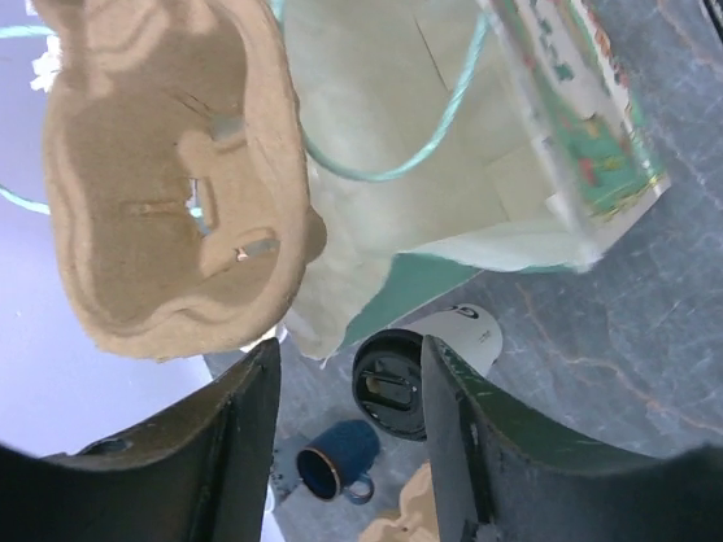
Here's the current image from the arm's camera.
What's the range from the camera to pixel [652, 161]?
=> 33.9 cm
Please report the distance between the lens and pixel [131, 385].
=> 72.1 cm
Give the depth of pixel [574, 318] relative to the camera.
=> 39.9 cm
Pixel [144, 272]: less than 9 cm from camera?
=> No
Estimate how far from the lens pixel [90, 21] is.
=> 15.4 cm
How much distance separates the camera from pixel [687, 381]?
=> 36.0 cm
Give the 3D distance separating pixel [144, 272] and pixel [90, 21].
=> 8.0 cm
